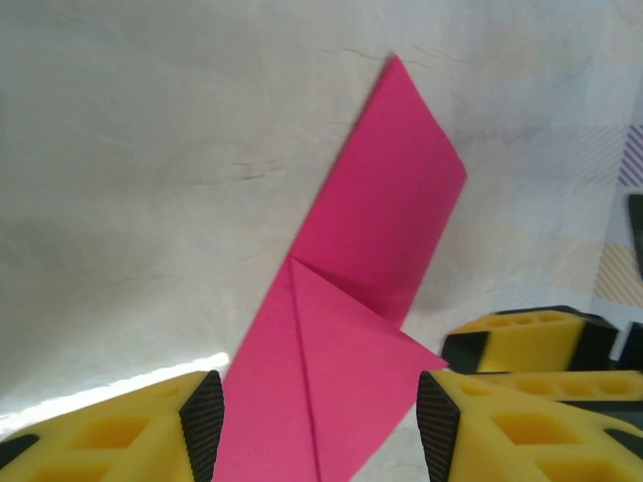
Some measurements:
Q: Figure out whether the spot at pixel x=276, y=174 or the spot at pixel x=615, y=146 is nearer the camera.
A: the spot at pixel x=276, y=174
B: the spot at pixel x=615, y=146
A: A
Q: I'd like the distance from the camera to the spot at pixel x=316, y=273.
A: 16.1 cm
B: 28.7 cm
A: A
Q: Report the point-to-point distance between the spot at pixel x=316, y=273 and the spot at pixel x=276, y=174.
A: 8.7 cm
B: 4.5 cm
A: B
